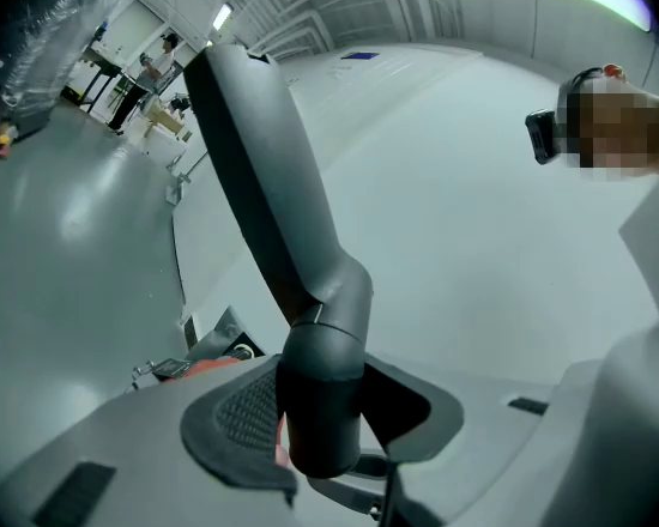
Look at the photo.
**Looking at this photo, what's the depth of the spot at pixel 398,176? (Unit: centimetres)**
47.1 centimetres

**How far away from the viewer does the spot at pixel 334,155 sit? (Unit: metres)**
0.594 metres

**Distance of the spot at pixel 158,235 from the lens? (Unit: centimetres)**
91.1 centimetres

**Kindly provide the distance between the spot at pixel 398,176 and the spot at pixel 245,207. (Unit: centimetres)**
50.8 centimetres

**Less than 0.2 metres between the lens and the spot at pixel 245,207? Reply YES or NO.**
YES

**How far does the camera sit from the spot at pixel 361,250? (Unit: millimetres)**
446 millimetres

